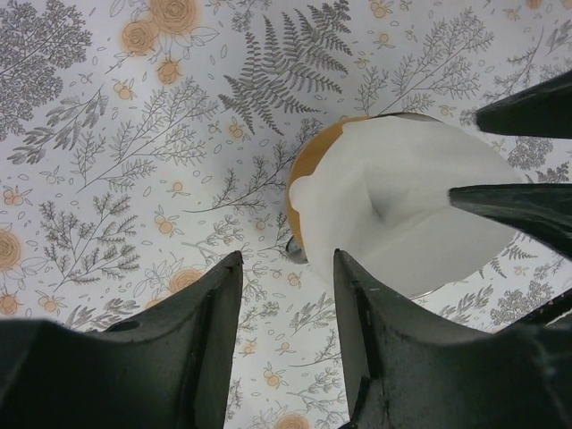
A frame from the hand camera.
Operator: Length of the straight line joining pixel [30, 15] and pixel [159, 94]?
(a) 12 cm
(b) 6 cm
(c) 24 cm
(d) 48 cm
Robot: a
Operator: Where along the depth axis is pixel [159, 94], counting from the camera?
(a) 68 cm
(b) 298 cm
(c) 143 cm
(d) 33 cm
Robot: d
Operator: How far is pixel [327, 17] to pixel [489, 229]?
(a) 16 cm
(b) 25 cm
Robot: b
Operator: how about pixel [489, 229], is it farther than 30 cm from the camera
(a) Yes
(b) No
Robot: b
Operator: From this vantage point, how far off is pixel [155, 161]?
(a) 147 cm
(b) 33 cm
(c) 70 cm
Robot: b
